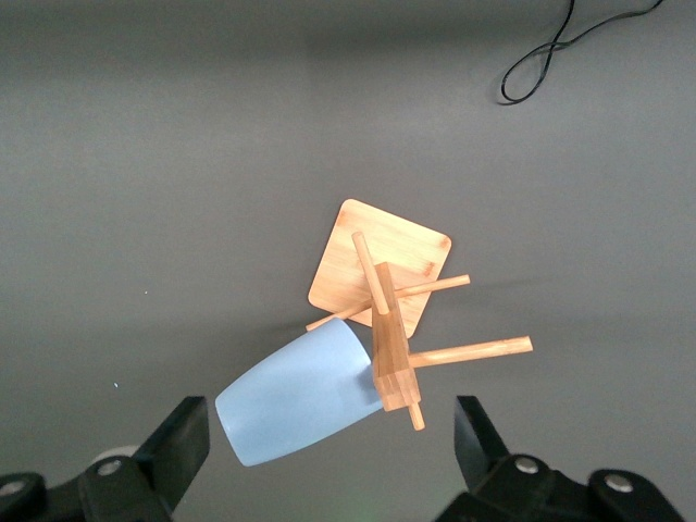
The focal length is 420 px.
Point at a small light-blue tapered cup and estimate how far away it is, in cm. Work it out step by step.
Position in the image: (312, 388)
Opposite edges: (225, 430), (369, 358)
Apparent size = sqrt((369 - 225)**2 + (430 - 358)**2) = 161 px
Real size ~ 10.9 cm
Distance = focal length * real size / apparent size = 420 * 10.9 / 161 = 28.4 cm
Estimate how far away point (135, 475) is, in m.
0.103
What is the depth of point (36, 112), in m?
0.578
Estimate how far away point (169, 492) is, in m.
0.120
